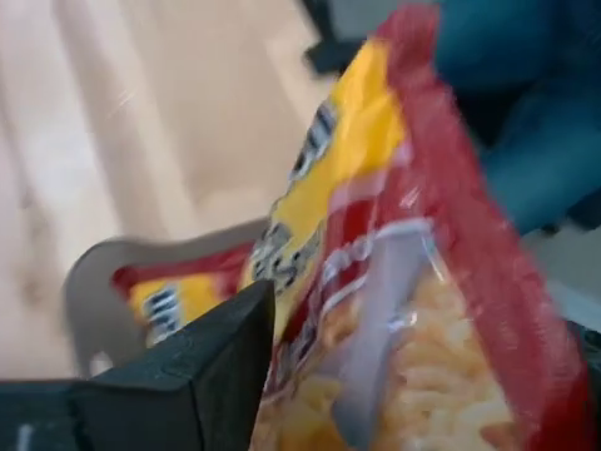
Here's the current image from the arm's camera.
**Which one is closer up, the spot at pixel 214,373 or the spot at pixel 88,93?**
spot at pixel 214,373

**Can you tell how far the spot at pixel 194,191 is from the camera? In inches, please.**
10.7

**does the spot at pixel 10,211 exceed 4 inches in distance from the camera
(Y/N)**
Y.

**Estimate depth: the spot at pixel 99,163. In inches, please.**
10.6

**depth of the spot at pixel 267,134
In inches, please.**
11.6

